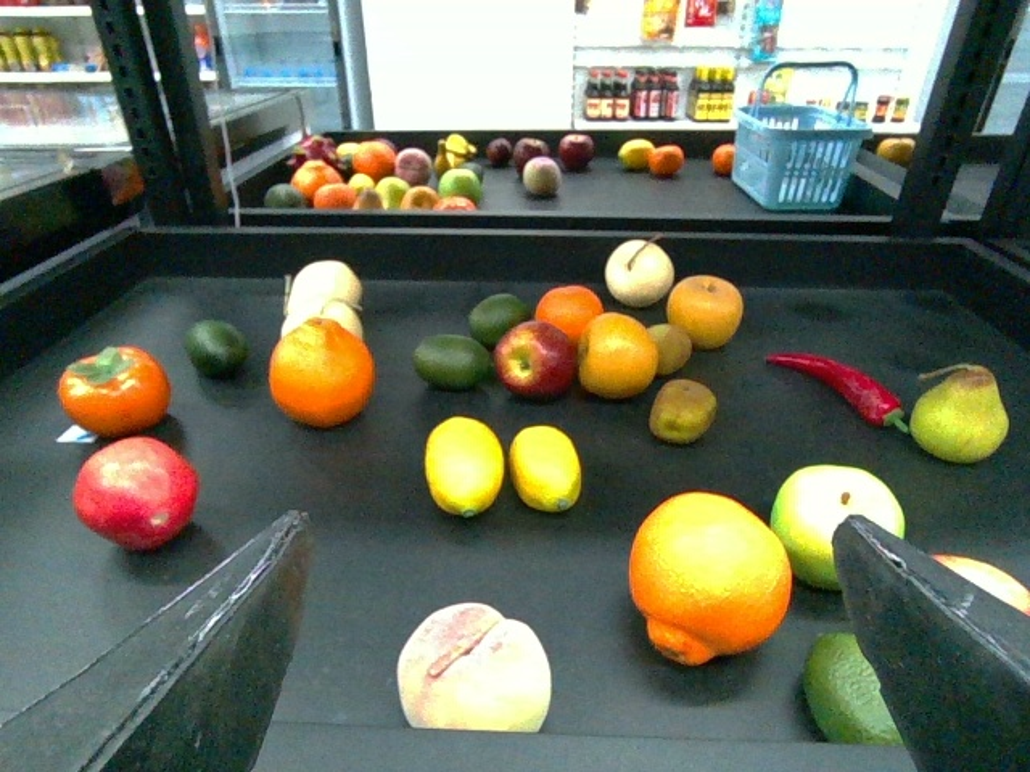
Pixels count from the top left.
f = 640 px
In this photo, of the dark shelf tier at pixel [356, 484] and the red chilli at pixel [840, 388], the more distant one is the red chilli.
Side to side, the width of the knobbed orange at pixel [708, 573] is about 97 millimetres.
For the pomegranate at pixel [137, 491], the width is 85 millimetres.
